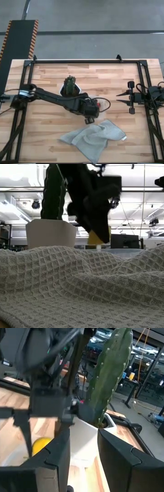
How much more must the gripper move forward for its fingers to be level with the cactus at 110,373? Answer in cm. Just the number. 25.2
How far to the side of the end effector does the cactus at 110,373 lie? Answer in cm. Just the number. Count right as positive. 7.5
